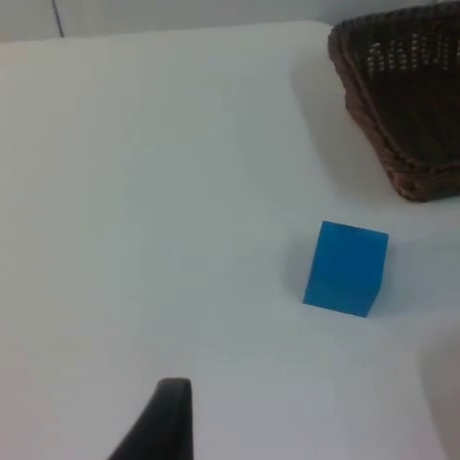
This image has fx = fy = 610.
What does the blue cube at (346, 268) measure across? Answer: 5.0 centimetres
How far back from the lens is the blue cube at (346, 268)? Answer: 44.2 centimetres
